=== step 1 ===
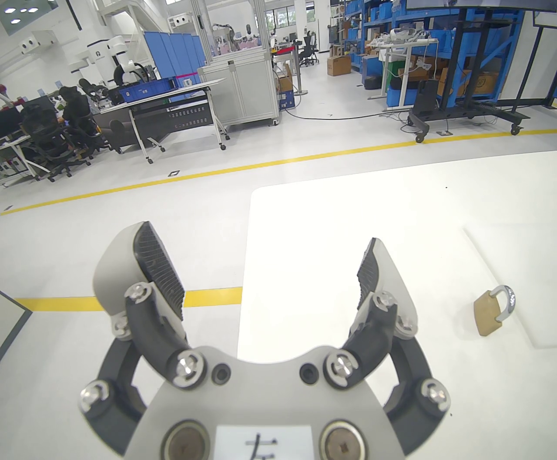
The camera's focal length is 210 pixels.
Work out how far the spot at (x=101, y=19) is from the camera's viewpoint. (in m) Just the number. 3.32
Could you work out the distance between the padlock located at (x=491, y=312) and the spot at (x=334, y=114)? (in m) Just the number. 3.22
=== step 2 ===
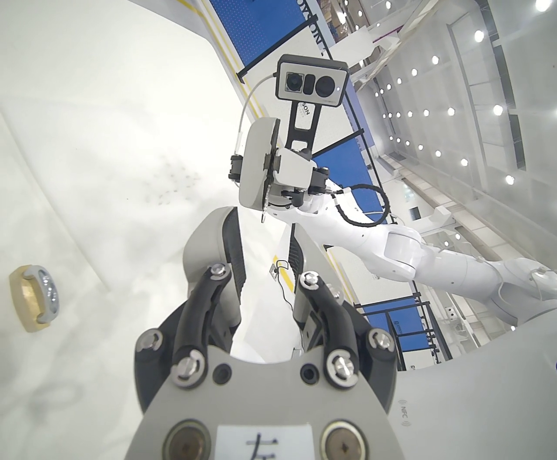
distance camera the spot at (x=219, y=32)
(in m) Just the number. 2.23
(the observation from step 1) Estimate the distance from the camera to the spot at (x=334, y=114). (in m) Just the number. 2.87
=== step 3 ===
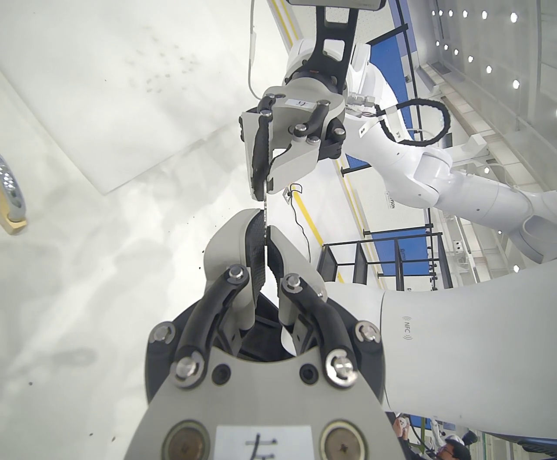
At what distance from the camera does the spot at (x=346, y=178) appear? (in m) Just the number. 3.50
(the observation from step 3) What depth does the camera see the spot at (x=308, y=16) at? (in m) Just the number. 1.98
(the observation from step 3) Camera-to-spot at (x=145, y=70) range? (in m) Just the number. 0.21
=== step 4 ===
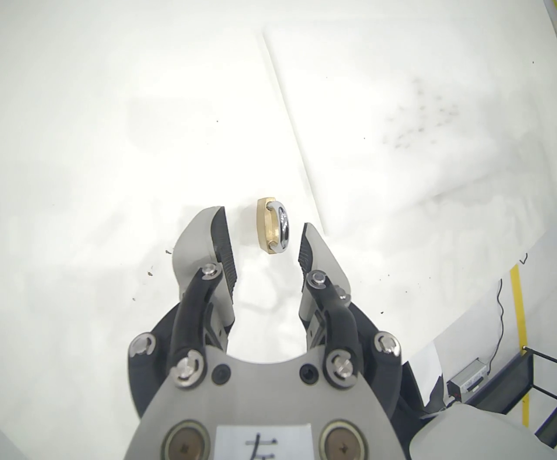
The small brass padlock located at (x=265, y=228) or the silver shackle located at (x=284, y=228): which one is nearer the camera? silver shackle
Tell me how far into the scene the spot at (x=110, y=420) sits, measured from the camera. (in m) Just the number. 0.18
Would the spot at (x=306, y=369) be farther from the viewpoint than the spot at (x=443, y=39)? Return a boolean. false
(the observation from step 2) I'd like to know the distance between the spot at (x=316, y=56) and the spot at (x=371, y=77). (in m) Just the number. 5.30
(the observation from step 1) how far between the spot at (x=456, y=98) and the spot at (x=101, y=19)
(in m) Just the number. 5.82
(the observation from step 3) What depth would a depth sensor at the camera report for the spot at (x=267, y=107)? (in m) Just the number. 0.16
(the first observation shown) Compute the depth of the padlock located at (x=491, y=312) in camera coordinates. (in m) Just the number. 0.22
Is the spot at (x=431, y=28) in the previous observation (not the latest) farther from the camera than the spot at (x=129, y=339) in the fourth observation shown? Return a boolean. true
